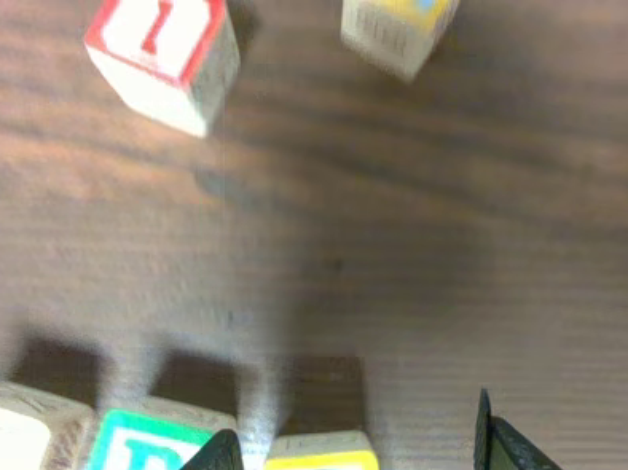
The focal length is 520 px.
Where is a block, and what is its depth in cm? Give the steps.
Position in the image: (161, 48)
Edge pixels: (98, 68), (238, 68)
Apparent span = 238 − 98 = 140 px
True span ≈ 4.2 cm
Depth = focal length × true span / apparent span = 520 × 4.2 / 140 = 15.6 cm
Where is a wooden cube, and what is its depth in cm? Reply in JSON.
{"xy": [392, 29], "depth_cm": 15.9}
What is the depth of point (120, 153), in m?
0.17
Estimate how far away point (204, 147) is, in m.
0.17
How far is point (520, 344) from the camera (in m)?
0.17
